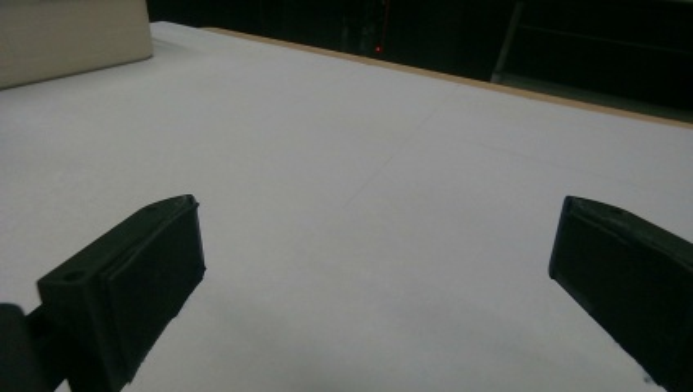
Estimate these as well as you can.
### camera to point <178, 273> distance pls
roughly 77 mm

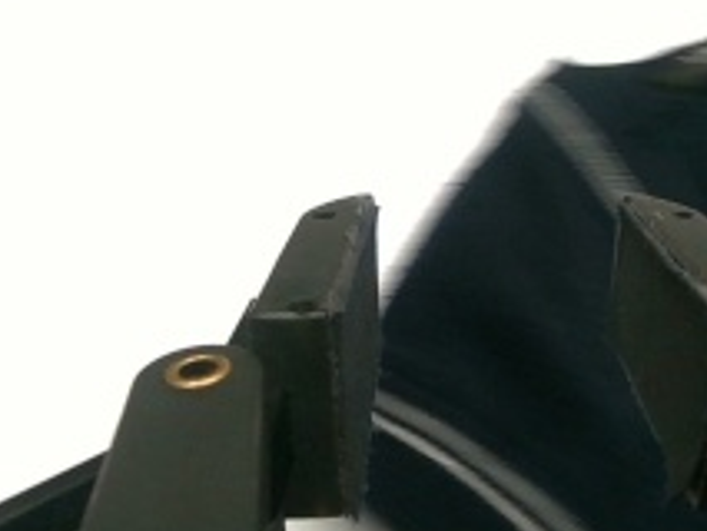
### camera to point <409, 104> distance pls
roughly 227 mm

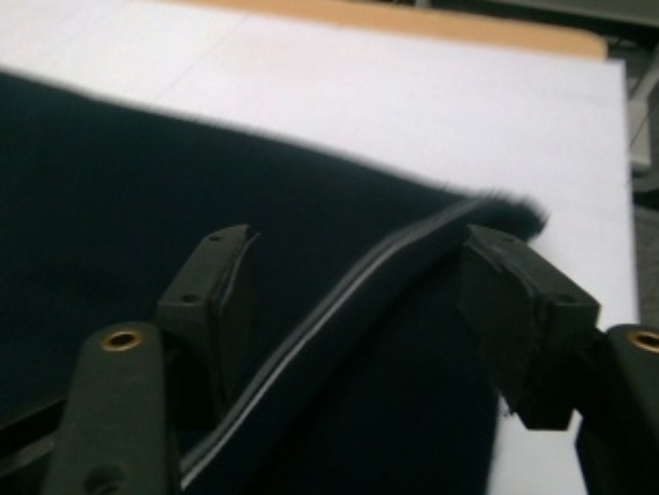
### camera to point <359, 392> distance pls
roughly 160 mm

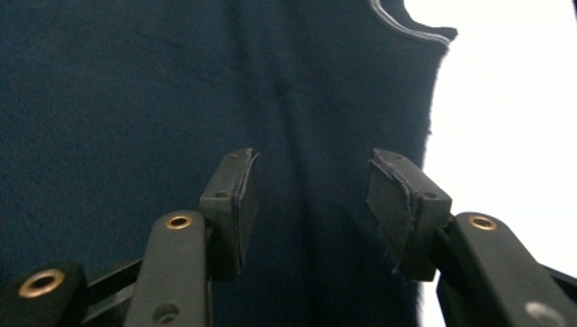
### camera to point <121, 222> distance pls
roughly 153 mm

